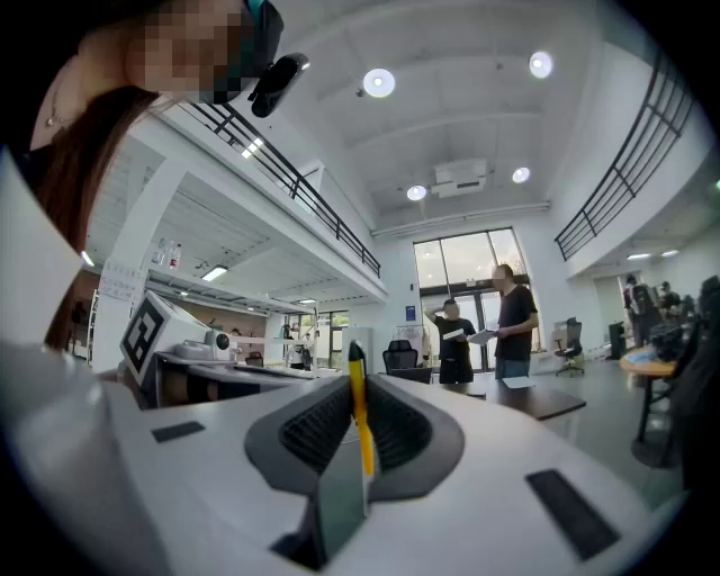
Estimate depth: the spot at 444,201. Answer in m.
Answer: 4.83
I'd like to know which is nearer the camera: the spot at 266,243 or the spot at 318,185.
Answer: spot at 266,243
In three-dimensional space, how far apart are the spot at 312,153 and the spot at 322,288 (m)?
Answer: 3.23
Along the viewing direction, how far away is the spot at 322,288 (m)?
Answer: 4.05
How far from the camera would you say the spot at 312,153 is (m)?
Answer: 3.24
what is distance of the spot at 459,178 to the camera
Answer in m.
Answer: 3.48
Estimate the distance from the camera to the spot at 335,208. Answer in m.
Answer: 3.85
